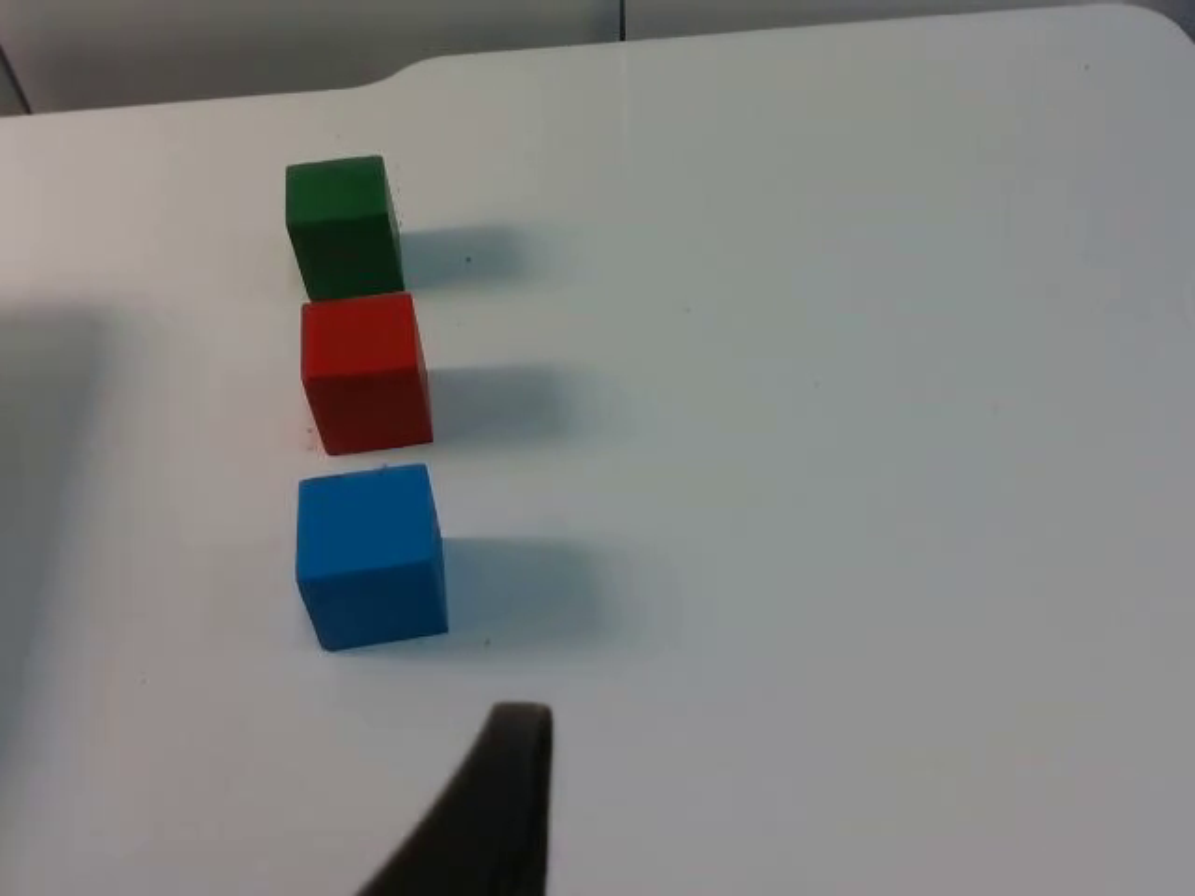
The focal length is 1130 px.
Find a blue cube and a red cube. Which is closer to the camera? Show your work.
Blue cube: at (372, 555), depth ~ 41.1 cm
Red cube: at (368, 396), depth ~ 48.6 cm
Depths: 41.1 < 48.6
Answer: blue cube
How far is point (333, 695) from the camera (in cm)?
43.3
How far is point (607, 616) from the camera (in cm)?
45.1
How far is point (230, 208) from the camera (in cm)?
63.2
